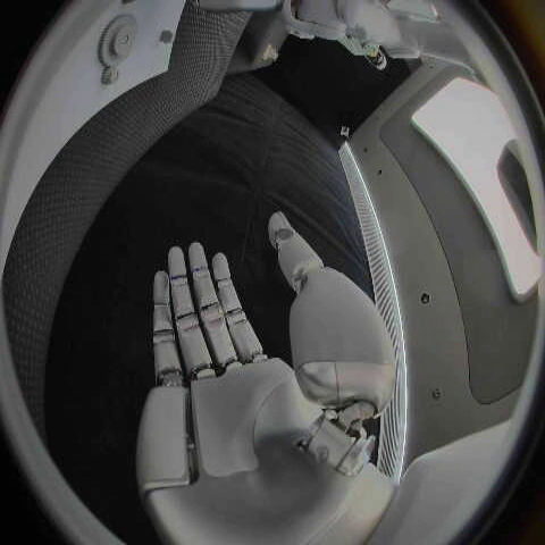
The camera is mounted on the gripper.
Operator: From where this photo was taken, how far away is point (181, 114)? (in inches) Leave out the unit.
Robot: 12.5
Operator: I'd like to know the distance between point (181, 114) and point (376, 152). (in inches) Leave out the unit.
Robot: 103.4
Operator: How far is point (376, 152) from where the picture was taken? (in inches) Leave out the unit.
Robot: 68.4
